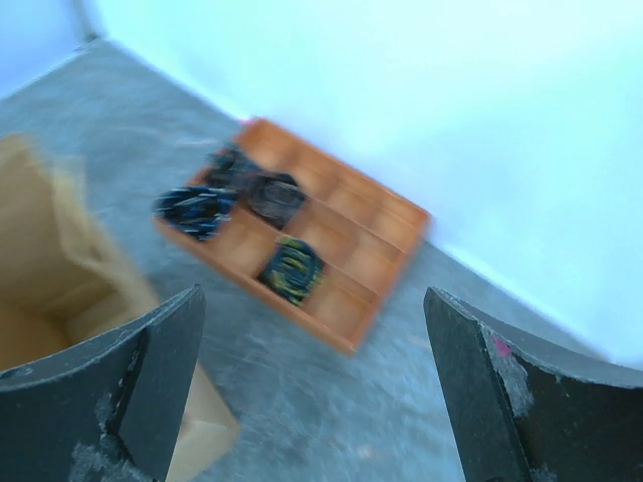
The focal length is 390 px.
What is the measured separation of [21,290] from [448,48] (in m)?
0.544

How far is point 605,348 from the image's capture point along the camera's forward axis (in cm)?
61.8

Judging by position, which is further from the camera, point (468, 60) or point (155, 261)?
point (155, 261)

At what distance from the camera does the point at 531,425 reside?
0.249 ft

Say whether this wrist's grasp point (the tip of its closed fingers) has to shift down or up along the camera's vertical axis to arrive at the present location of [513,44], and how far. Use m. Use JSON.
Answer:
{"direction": "up", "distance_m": 0.221}

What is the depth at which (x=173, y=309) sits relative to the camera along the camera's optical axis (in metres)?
0.118

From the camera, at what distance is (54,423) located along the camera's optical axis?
0.065 meters

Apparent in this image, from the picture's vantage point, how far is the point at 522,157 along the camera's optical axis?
1.562 feet

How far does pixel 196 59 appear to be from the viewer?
0.705 meters

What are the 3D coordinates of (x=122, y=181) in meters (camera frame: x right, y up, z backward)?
(-0.329, 0.101, -0.651)

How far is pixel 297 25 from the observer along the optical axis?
529 millimetres

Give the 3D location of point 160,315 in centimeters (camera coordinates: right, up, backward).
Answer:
(-4.6, -2.1, -11.2)

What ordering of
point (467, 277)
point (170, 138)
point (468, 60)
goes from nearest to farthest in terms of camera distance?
1. point (468, 60)
2. point (467, 277)
3. point (170, 138)

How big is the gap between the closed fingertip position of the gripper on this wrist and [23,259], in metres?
0.391

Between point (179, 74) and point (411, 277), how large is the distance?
587 millimetres

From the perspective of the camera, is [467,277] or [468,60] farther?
[467,277]

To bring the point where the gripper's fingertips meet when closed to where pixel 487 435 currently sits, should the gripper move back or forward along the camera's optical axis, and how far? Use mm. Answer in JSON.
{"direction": "back", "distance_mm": 53}

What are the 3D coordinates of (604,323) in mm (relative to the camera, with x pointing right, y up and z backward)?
(432, -124, -589)

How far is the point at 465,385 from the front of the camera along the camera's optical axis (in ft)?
0.361

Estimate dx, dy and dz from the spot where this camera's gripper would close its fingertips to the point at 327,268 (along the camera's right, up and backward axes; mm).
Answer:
(13, -18, -431)

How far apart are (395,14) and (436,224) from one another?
32.7cm

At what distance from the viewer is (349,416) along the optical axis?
0.524 meters

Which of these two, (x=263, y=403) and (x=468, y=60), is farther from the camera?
(x=263, y=403)

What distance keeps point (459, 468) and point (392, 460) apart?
91 millimetres

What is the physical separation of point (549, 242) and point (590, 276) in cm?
7.5

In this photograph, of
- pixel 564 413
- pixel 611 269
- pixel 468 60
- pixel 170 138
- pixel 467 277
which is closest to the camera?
pixel 564 413

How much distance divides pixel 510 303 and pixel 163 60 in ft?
2.557
